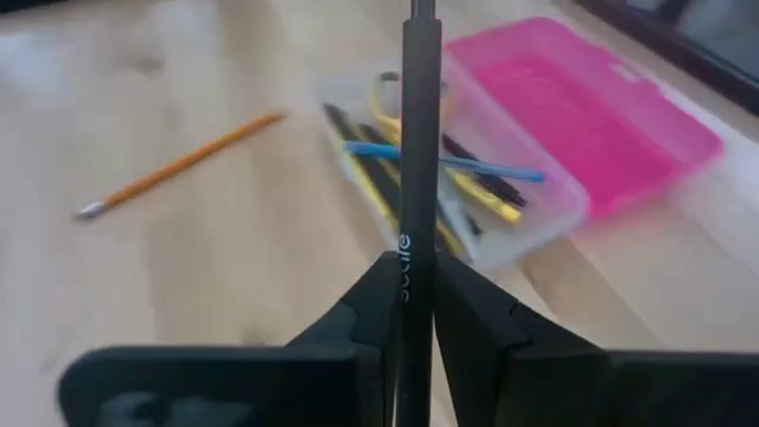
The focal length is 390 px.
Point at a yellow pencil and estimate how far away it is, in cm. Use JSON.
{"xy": [273, 118], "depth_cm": 35.9}
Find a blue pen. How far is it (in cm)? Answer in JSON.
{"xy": [362, 148], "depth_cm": 30.5}
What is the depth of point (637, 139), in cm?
33.5
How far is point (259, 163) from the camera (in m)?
0.330
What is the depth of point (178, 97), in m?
0.384
